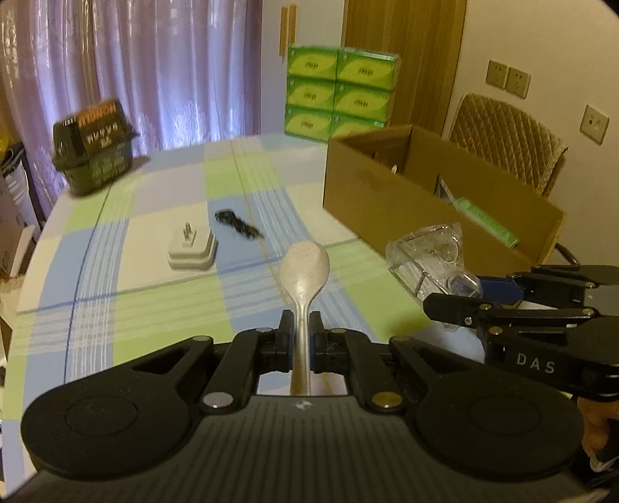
Question: Tell me the distance between the dark green lidded container at column 95, row 151 and the pale speckled spoon at column 304, row 267. Report lengths in centimetres.
Answer: 53.6

Question: how far away is the spot at pixel column 196, row 219 from the camera in this shot
Report lengths in centimetres.
Answer: 45.0

Question: Which is the far one, the dark green lidded container at column 95, row 151 or the rack at column 426, row 259?
Answer: dark green lidded container

Question: Camera-to-quilted chair at column 507, row 136 range, in centimetres?
Answer: 68.9

Question: How far are the box at column 387, row 201 and the quilted chair at column 507, row 136 from each other, in centimetres?
Answer: 68.9

Question: Work out whether the spot at pixel column 175, row 340 or the pale speckled spoon at column 304, row 267 is the more distant one.
Answer: spot at pixel column 175, row 340

Question: Next: the spot at pixel column 313, row 255 or the box at column 387, row 201, which is closer to the camera?
Answer: spot at pixel column 313, row 255

Question: Which has the larger distance to the camera, the white plug adapter at column 192, row 248 or the spot at pixel column 478, row 227?
Answer: white plug adapter at column 192, row 248

